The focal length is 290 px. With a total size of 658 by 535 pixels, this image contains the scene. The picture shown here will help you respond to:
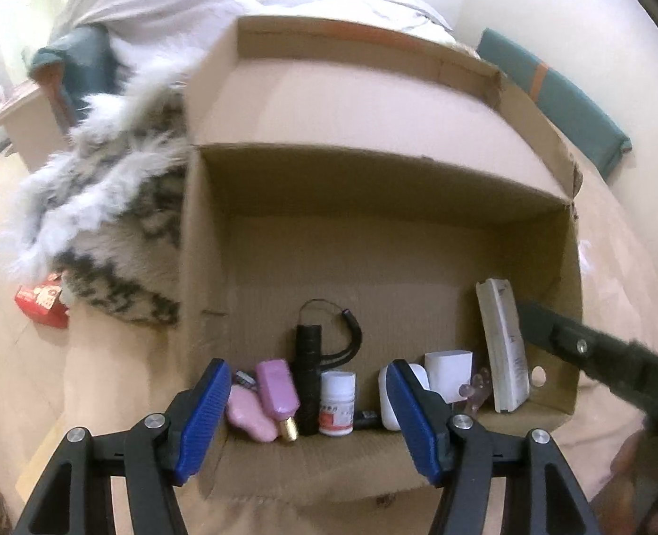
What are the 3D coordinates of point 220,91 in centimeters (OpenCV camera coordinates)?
(-7.4, -12.6, 16.9)

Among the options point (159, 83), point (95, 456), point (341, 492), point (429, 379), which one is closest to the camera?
point (95, 456)

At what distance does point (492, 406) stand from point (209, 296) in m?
0.259

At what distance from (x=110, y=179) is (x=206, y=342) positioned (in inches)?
6.19

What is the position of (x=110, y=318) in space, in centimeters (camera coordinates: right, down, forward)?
(-20.6, 4.5, 21.5)

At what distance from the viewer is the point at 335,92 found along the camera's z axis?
18.2 cm

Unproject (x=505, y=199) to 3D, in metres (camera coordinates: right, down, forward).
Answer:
(0.135, -0.053, 0.189)

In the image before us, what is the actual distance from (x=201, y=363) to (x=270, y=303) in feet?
0.310

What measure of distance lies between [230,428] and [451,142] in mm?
257

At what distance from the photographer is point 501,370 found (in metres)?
0.211

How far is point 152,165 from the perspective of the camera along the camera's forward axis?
17.5cm

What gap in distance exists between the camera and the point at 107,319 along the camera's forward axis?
0.700ft

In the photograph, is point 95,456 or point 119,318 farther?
point 119,318

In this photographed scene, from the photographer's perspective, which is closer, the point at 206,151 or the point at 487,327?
the point at 206,151

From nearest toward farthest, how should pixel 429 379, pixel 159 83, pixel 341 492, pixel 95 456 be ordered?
1. pixel 95 456
2. pixel 341 492
3. pixel 159 83
4. pixel 429 379

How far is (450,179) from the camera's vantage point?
6.67 inches

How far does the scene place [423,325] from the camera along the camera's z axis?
24.2 cm

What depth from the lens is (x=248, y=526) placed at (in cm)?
14.8

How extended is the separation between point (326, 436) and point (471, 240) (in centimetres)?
22.3

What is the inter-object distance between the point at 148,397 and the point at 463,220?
1.034 ft

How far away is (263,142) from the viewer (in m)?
0.134

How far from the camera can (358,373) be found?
0.735 ft
